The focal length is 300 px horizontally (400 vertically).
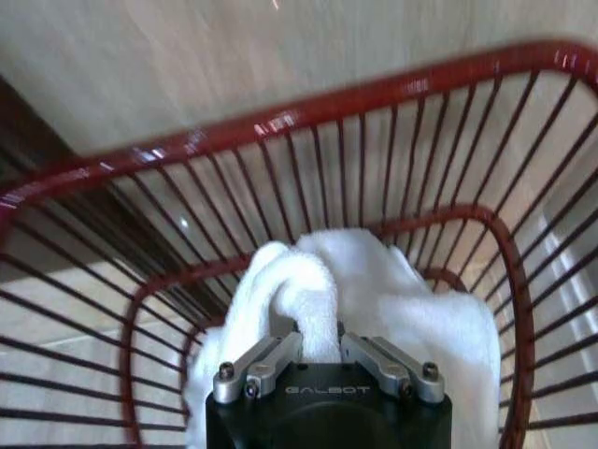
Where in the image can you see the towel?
(374,289)

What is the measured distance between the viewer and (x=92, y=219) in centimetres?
29.1

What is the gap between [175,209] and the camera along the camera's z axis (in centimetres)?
32.1

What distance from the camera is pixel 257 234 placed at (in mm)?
366
